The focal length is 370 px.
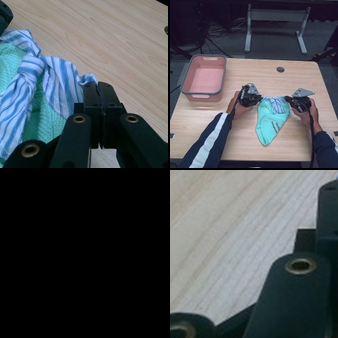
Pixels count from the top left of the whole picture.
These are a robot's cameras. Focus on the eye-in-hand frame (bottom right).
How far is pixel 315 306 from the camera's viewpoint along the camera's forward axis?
6.4 centimetres

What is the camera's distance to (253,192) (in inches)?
6.47

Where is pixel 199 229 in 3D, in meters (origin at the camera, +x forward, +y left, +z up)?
(0.162, 0.022, 0.011)

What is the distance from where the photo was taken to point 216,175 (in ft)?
0.569

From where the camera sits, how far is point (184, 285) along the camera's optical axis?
151 millimetres

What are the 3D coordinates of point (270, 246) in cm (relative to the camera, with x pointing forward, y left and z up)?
(15.0, -0.7, 0.3)

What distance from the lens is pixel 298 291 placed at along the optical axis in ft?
0.222

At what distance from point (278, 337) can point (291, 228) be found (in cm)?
9.5

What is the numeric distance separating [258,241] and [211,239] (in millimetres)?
20

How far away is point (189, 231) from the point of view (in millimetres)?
162

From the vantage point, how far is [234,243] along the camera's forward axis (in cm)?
15.4

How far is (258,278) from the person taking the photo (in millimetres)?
145

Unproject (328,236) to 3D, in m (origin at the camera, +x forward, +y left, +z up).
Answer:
(0.077, -0.016, 0.004)

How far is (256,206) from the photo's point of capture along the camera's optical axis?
16.0 centimetres
